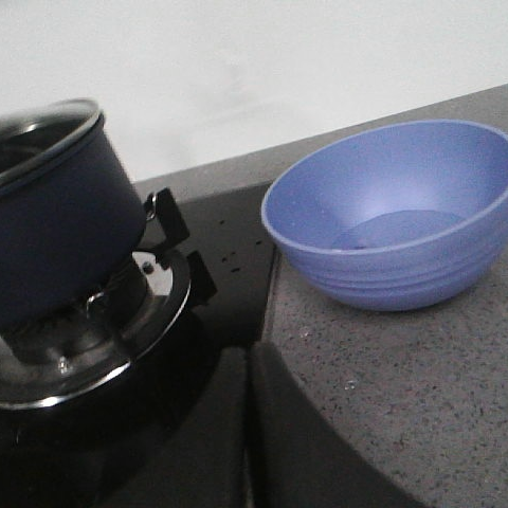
the pot seen at <16, 243> left or right of hand: Left.
lateral correction for the light blue bowl seen at <401, 212>: 111 millimeters to the right.
the light blue bowl seen at <401, 212> depth estimate: 376 millimeters.
